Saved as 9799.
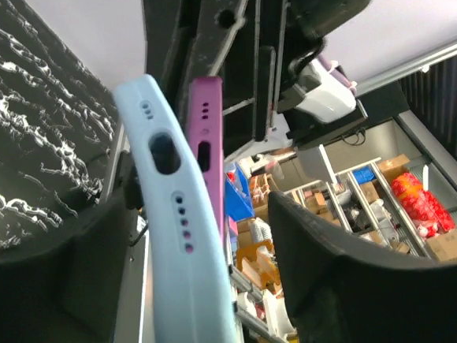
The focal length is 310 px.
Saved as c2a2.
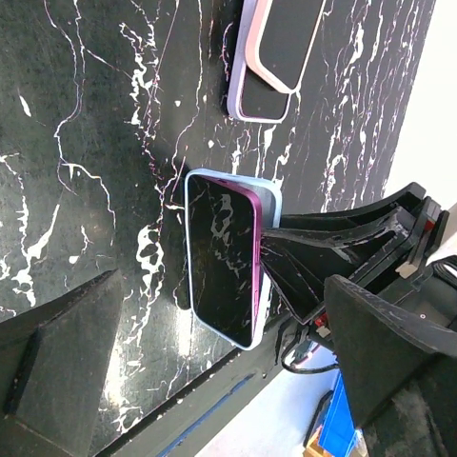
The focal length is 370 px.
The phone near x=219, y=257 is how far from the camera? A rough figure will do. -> 292 mm
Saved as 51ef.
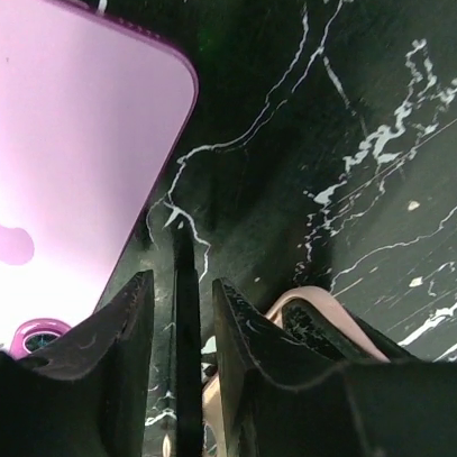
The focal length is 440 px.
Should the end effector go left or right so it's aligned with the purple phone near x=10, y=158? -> left
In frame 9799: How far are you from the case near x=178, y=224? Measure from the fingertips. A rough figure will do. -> 80 mm
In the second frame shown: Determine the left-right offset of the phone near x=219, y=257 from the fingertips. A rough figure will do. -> left: 7 mm
